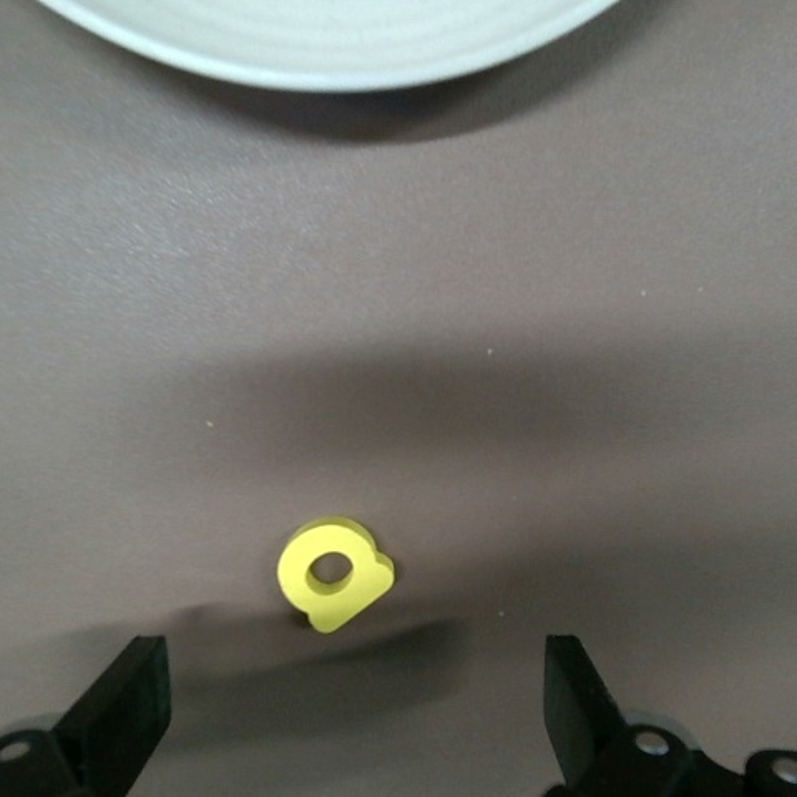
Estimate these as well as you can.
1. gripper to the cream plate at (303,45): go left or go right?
left
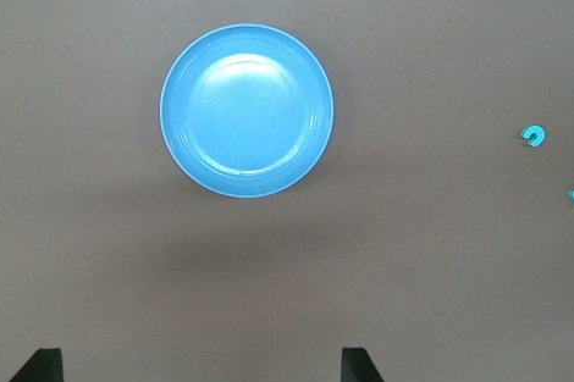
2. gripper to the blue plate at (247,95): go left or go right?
right
